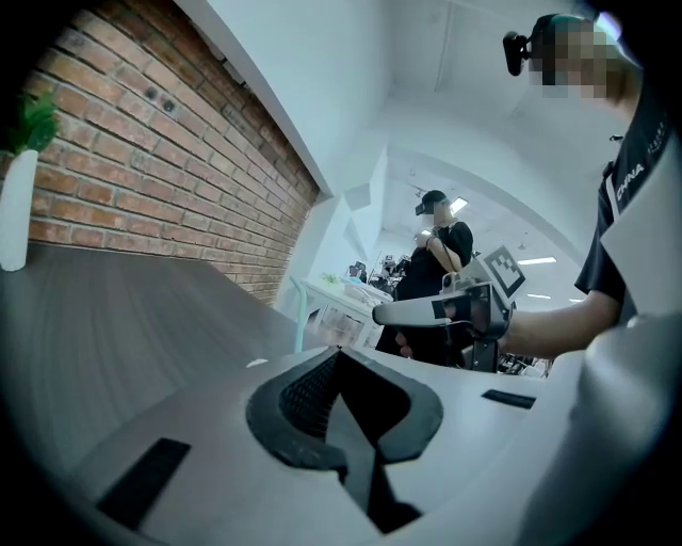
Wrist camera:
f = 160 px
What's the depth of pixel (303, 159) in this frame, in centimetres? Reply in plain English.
From the lens, pixel (303, 159) is about 80.2 centimetres away.
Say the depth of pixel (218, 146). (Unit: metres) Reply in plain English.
Looking through the camera, pixel (218, 146) is about 0.418 metres away.
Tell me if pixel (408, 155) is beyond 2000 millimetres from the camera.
no
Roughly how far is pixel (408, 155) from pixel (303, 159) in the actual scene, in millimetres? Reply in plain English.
The distance separating pixel (408, 155) and pixel (303, 159) is roughly 1045 millimetres.
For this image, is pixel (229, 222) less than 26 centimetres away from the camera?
no
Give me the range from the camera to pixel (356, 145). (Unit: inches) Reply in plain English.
The z-distance from the camera to pixel (356, 145) is 46.0 inches.
